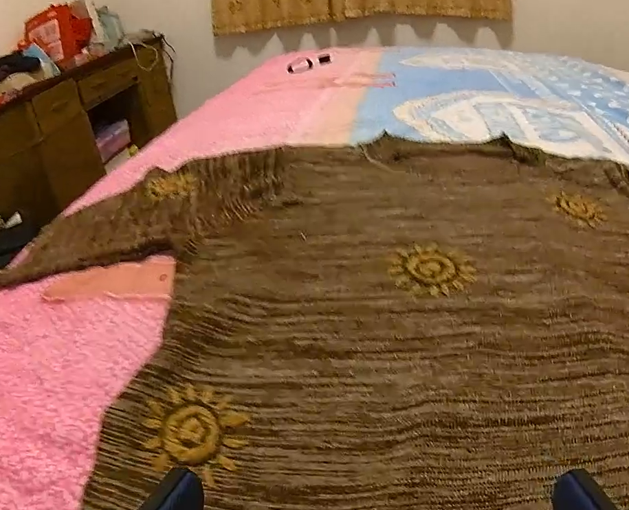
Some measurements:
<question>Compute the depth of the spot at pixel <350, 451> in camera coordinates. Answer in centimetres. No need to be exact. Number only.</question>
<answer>16</answer>
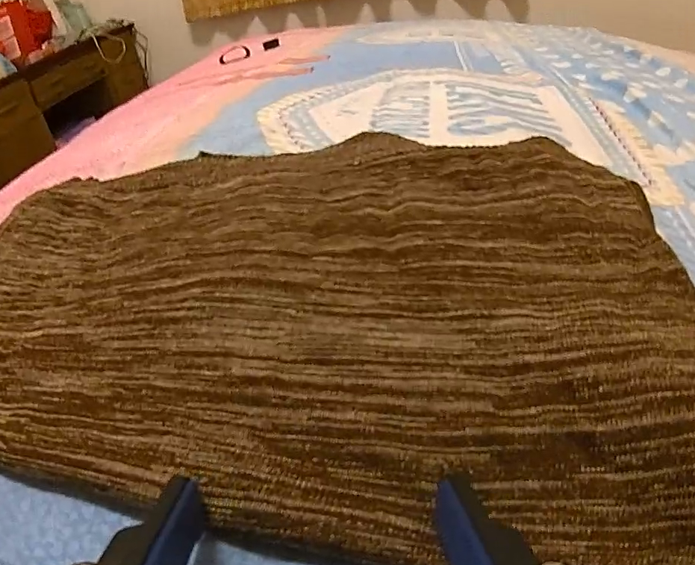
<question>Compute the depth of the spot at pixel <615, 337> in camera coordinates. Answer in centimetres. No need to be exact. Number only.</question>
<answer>13</answer>
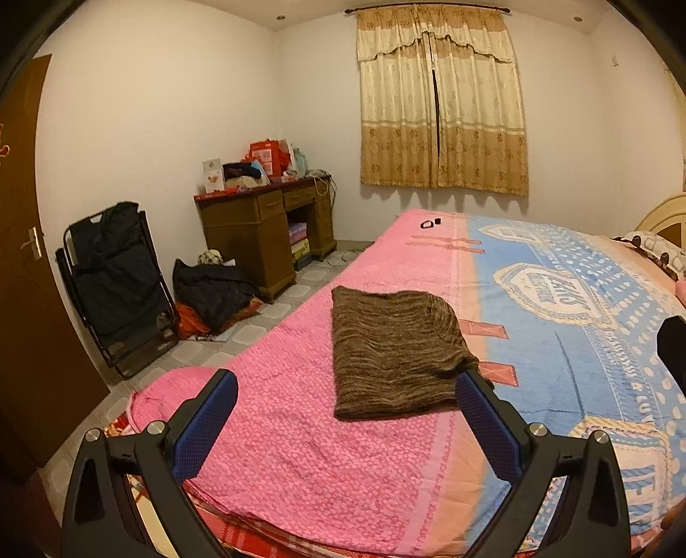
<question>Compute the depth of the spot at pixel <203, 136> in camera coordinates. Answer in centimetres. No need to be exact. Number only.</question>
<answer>156</answer>
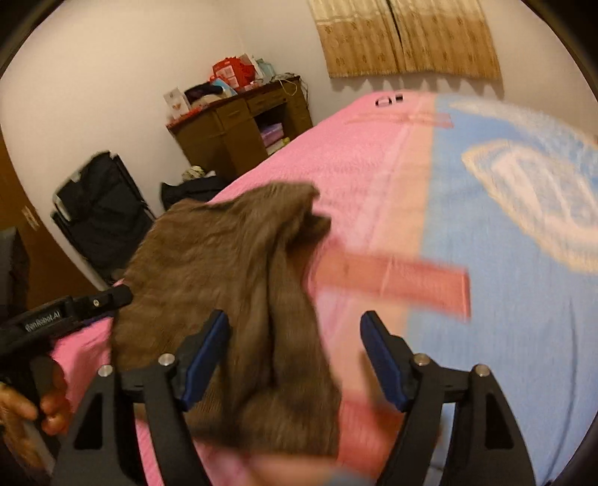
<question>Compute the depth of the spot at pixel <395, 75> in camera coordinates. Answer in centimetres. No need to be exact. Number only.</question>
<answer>134</answer>
